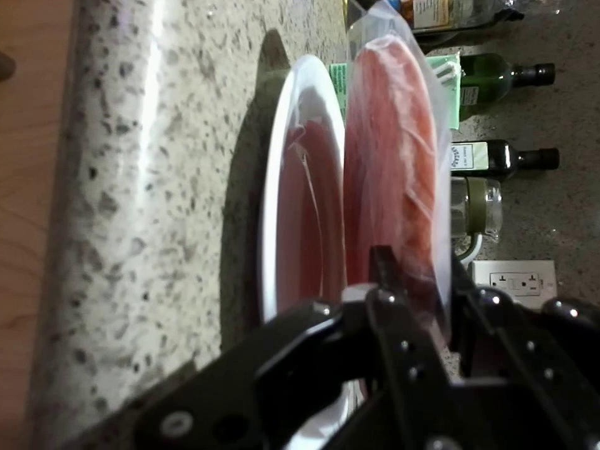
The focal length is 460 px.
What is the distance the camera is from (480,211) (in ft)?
2.006

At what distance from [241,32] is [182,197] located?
91 millimetres

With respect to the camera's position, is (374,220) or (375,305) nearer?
(375,305)

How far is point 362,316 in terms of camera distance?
125 mm

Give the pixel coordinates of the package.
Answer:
[376,157]

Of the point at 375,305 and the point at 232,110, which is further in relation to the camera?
the point at 232,110

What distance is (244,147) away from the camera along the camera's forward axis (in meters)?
0.194

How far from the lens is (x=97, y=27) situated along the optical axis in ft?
0.440

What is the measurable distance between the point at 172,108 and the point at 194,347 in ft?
0.243

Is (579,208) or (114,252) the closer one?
(114,252)

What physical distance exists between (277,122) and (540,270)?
0.609 meters

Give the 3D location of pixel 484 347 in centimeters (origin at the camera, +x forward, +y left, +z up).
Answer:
(10.7, -4.4, -2.9)

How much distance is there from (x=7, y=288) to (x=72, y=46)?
8.6 cm

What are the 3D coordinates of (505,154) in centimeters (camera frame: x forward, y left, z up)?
(64.9, -29.8, 10.2)

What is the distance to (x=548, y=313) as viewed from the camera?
11.5 centimetres

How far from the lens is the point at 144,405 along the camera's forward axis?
0.404 ft

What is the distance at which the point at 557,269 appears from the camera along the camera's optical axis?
2.130 feet

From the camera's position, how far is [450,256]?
14.5 cm
